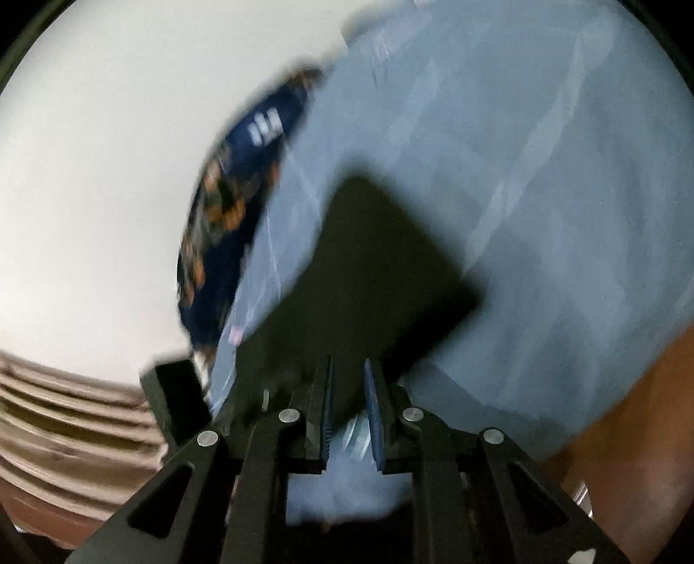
From this vantage point, how far off is the spot at x=254, y=160? A rough figure will do.
Answer:
It's roughly 18 in from the lens.
Depth estimate for the spot at x=323, y=438, please. A rough figure will do.
Answer:
Its depth is about 3 in.
Could you estimate how far the spot at x=248, y=242 is from the camera? A rough figure will do.
Answer:
Roughly 21 in.
Find out if the spot at x=369, y=378 is farther than 2 in from the camera
Answer:
Yes
what is distance of the spot at x=548, y=214 to the camera
A rough figure will do.
Answer:
It's roughly 4 in from the lens.
Check which of the spot at x=338, y=147 and the spot at x=391, y=200 is farther from the camera.
Answer:
The spot at x=338, y=147 lies farther out.
